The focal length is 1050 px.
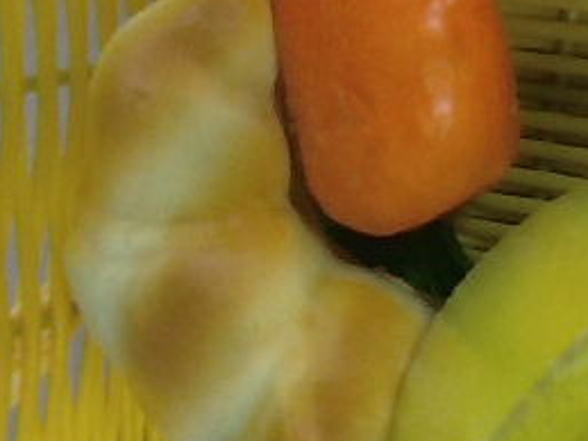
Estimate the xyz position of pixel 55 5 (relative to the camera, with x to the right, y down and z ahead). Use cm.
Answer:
(-4.0, -3.6, 18.2)

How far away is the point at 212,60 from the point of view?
0.171m

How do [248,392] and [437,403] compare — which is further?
[248,392]

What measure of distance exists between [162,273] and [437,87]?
5.3 cm

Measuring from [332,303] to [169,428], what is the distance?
35 millimetres

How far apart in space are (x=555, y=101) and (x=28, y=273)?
0.322ft

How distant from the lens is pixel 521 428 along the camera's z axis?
12.4 centimetres

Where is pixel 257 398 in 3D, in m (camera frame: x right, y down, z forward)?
(-0.006, 0.029, 0.172)

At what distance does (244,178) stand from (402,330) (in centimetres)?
3.6

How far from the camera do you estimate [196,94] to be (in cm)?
17.0

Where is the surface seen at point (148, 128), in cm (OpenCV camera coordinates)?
(-2.3, -1.5, 17.1)

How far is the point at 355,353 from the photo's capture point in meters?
0.173

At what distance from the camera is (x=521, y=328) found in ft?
0.446

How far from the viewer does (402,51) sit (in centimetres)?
15.8

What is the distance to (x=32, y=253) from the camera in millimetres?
191

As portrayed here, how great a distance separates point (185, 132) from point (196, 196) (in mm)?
10

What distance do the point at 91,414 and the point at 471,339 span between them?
0.089 metres

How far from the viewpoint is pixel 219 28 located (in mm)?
171

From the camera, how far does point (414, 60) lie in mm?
158

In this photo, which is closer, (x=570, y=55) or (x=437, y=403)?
(x=437, y=403)
